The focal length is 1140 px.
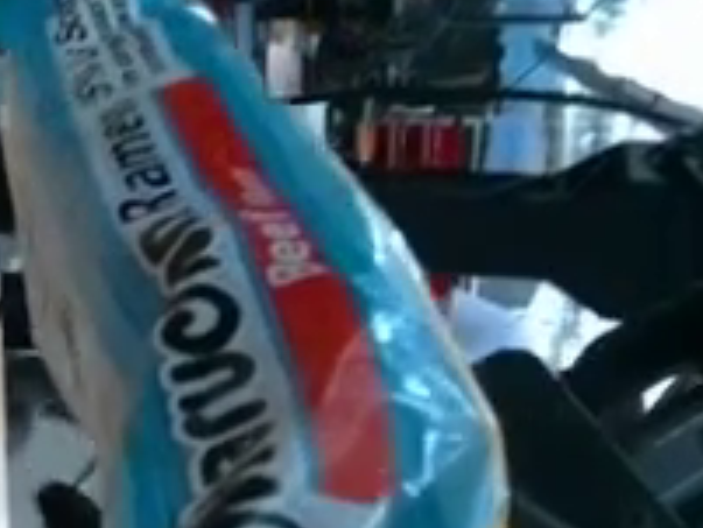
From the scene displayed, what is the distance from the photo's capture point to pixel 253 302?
0.292 feet

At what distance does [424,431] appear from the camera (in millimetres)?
80

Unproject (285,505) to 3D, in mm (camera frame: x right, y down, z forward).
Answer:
(-5, 16, 75)

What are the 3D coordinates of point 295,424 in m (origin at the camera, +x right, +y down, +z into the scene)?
(-0.004, 0.011, 0.079)

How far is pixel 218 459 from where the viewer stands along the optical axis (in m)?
0.078

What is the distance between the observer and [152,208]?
10.0 cm

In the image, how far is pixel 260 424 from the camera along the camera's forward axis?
3.14 inches

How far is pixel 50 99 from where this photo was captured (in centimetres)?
11.6

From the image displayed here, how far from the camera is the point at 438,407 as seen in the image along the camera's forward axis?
3.24 inches

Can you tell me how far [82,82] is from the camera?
115 mm

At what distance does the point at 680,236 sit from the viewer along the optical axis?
1.738 feet
